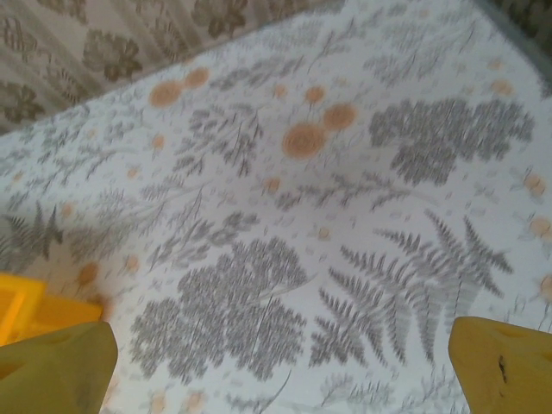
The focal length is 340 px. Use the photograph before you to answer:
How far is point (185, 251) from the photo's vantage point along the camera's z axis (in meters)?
0.30

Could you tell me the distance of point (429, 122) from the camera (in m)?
0.30

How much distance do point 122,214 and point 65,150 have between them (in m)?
0.13

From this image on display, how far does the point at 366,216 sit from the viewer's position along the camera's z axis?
0.902 ft

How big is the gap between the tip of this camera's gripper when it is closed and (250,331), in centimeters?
17.7

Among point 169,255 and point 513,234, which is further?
point 169,255

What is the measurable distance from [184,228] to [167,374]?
0.394ft

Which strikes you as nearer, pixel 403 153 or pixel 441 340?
pixel 441 340

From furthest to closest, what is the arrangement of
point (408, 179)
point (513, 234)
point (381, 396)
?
point (408, 179), point (513, 234), point (381, 396)

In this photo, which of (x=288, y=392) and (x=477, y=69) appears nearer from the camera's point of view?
(x=288, y=392)

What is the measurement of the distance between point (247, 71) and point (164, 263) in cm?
22.4

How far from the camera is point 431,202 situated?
26.8 centimetres

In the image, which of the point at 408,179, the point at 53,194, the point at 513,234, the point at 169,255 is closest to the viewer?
the point at 513,234

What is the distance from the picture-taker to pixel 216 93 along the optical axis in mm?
368

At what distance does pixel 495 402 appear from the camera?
0.250 feet

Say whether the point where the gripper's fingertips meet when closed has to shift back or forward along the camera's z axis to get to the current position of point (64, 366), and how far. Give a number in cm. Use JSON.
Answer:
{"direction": "back", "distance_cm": 2.0}

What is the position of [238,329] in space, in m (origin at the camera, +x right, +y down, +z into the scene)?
(-0.031, 0.095, 0.261)

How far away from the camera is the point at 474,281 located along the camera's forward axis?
23.7cm

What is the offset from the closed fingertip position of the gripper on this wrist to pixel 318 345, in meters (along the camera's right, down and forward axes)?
(0.028, 0.065, 0.150)

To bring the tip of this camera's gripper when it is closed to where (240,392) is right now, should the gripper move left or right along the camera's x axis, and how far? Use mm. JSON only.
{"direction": "left", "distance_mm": 29}

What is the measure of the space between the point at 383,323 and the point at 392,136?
6.27 inches

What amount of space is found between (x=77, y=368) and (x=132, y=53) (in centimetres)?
41.8

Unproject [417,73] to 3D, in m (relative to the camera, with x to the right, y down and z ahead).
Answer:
(0.134, -0.128, 0.321)

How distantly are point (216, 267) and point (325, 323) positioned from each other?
3.98 inches

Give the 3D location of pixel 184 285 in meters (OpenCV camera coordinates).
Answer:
(-0.080, 0.067, 0.285)

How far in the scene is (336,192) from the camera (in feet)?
0.95

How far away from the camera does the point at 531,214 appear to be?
0.25m
